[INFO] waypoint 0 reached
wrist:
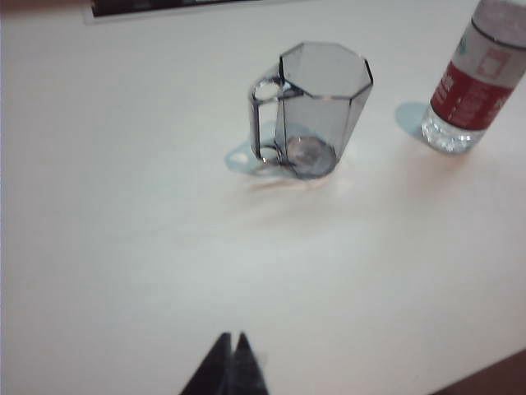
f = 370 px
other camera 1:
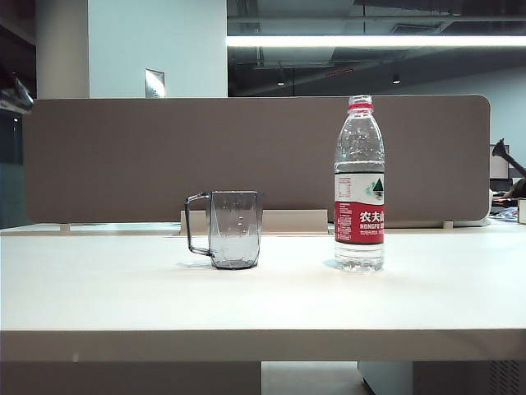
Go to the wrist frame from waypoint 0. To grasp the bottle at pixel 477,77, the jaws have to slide right.
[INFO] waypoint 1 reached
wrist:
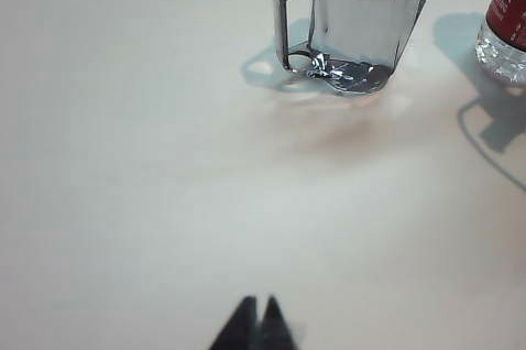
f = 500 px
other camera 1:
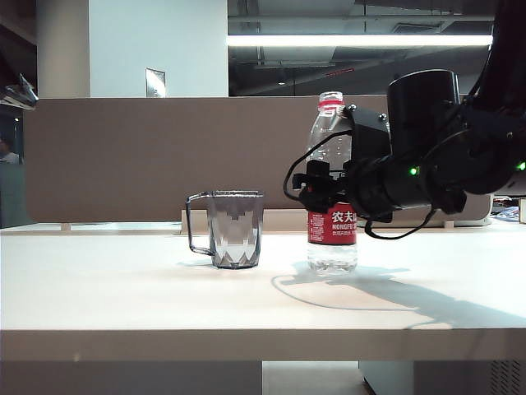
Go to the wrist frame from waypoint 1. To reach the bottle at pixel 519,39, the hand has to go right.
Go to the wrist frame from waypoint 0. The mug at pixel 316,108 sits 24.2 centimeters from the gripper's fingertips.
